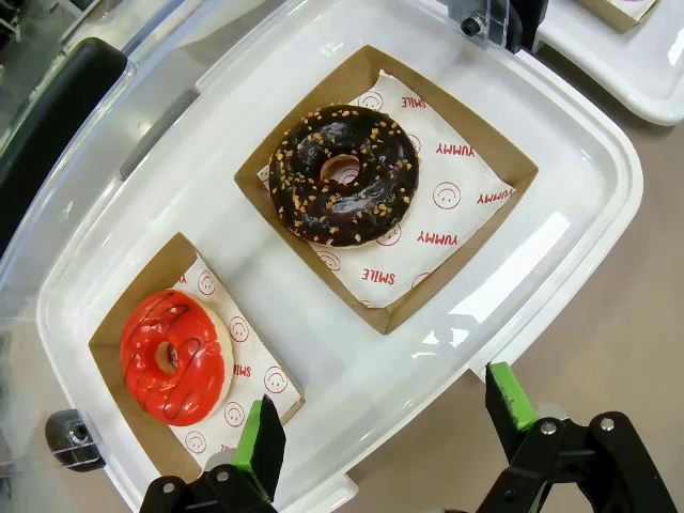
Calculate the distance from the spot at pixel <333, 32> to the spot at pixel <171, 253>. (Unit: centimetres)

21.0 cm or so.

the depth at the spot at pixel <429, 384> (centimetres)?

Its depth is about 22.0 cm.

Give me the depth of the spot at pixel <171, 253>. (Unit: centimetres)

It's roughly 25.9 cm from the lens.

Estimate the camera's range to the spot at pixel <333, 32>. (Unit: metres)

The depth is 0.270 m.

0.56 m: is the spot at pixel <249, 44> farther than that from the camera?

No.

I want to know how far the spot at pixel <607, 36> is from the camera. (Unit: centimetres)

The spot at pixel <607, 36> sits about 21.5 cm away.

